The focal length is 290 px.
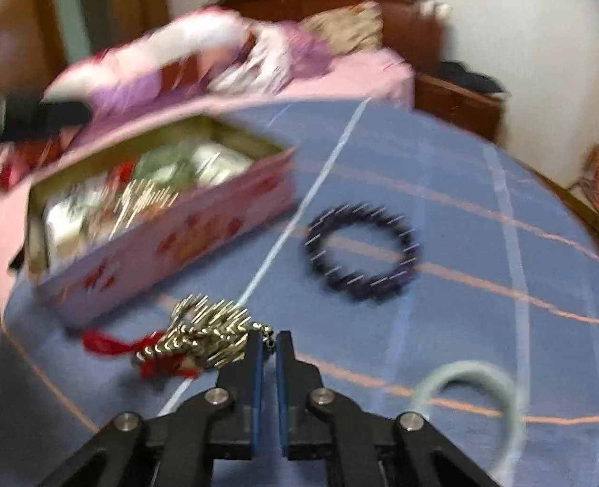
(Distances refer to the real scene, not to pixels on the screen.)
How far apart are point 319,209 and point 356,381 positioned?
0.135 metres

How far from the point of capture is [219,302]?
0.529 feet

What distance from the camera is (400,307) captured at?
16.5 centimetres

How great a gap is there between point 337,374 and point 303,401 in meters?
0.066

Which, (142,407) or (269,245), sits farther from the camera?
(269,245)

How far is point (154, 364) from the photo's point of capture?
0.396 feet

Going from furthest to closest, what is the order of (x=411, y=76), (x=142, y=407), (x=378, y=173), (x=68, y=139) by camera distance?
(x=411, y=76), (x=68, y=139), (x=378, y=173), (x=142, y=407)

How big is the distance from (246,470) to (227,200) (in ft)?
0.497

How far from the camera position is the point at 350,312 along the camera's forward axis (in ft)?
0.534

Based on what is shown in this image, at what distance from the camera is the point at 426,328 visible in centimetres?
15.4

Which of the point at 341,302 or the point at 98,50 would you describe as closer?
the point at 341,302

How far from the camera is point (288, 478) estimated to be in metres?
0.097

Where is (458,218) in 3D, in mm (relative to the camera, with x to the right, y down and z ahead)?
(137, -24, 223)

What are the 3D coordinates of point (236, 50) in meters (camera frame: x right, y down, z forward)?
(-0.209, -0.730, 0.896)

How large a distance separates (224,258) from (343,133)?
0.696 feet

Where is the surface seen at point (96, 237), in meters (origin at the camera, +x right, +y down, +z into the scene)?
(-0.159, -0.008, 0.190)

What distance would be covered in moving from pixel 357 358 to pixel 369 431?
0.276 ft

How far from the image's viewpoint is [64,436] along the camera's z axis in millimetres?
88

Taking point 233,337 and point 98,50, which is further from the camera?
point 98,50

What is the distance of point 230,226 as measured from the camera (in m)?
0.191

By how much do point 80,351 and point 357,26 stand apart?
1806mm

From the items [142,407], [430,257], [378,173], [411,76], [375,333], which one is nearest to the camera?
[142,407]

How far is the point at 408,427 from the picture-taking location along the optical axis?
0.062 metres
